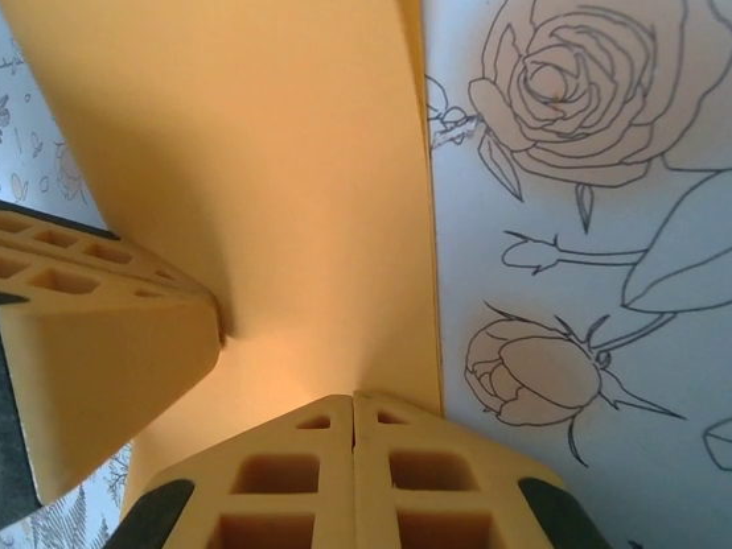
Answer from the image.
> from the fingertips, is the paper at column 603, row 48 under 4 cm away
No
